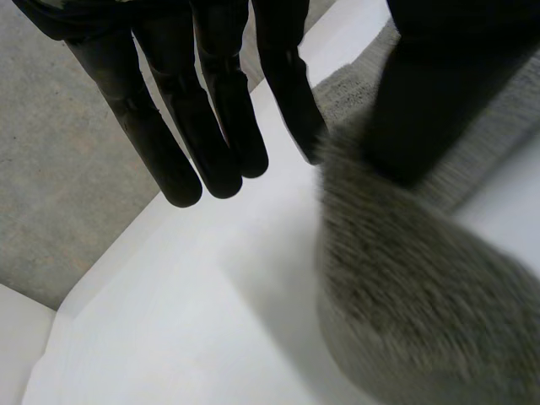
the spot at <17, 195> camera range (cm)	52
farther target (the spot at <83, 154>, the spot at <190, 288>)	spot at <83, 154>
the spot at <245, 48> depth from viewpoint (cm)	60
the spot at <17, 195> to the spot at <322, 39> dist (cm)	55
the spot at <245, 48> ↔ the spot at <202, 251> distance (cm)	45
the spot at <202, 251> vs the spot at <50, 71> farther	spot at <50, 71>
